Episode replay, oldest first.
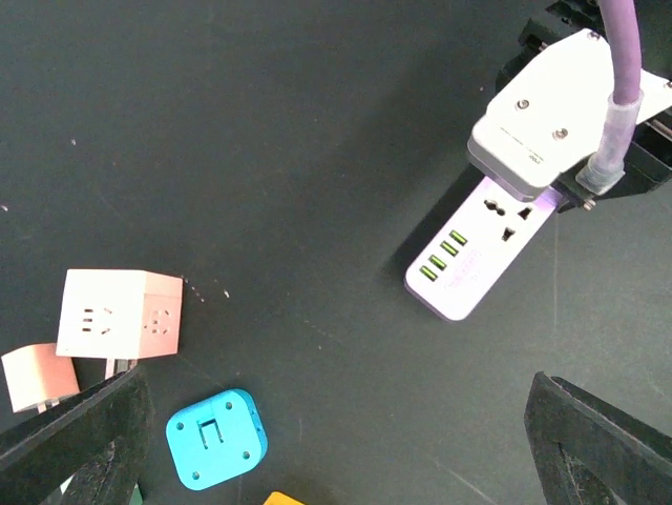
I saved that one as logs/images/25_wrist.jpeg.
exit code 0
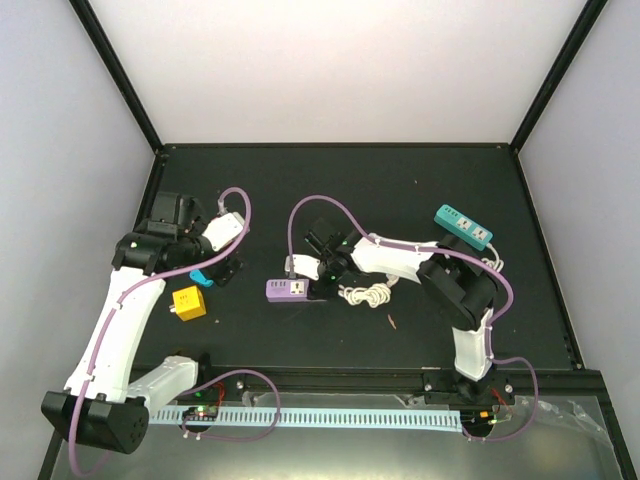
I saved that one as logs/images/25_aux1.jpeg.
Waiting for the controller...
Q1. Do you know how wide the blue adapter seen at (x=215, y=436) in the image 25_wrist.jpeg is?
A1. 67 millimetres

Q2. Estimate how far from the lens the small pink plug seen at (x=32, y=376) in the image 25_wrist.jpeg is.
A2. 292 millimetres

